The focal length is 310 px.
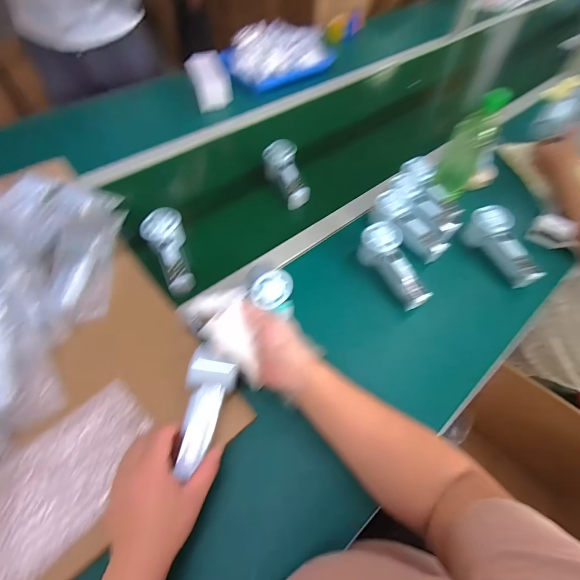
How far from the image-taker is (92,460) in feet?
1.18

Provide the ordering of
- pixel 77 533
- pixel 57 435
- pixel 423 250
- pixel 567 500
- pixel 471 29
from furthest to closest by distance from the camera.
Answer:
pixel 471 29, pixel 567 500, pixel 423 250, pixel 57 435, pixel 77 533

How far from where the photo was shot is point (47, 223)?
0.52 metres

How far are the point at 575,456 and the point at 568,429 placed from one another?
0.270 ft

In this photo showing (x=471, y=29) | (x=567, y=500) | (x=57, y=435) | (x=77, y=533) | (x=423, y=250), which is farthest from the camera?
(x=471, y=29)

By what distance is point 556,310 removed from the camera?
713 millimetres

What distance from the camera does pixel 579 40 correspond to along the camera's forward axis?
39.78 inches

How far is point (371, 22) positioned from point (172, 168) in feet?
5.29

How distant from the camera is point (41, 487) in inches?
13.32

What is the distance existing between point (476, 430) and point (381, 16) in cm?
229.4

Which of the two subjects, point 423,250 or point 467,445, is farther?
point 467,445

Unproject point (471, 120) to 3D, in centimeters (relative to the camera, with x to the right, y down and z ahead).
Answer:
(31.9, -29.9, 54.0)

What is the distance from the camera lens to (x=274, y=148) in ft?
2.16

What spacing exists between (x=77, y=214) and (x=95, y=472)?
442 millimetres

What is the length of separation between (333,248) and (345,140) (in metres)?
1.04

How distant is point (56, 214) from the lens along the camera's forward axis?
541 mm

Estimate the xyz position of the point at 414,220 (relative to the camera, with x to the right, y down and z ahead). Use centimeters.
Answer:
(22.7, -12.7, 55.8)

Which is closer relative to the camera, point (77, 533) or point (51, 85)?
point (77, 533)

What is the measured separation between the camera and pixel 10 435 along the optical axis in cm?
36.0

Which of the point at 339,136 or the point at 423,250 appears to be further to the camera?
the point at 339,136

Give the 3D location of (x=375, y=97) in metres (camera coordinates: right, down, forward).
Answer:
(0.360, -0.812, 1.294)

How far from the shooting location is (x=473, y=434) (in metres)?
1.20

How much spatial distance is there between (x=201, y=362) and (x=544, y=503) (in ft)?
4.29
